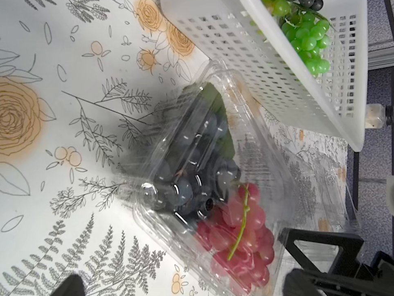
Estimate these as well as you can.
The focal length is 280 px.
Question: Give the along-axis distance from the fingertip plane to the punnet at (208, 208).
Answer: Approximately 9.7 cm.

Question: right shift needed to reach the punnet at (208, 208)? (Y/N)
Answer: Y.

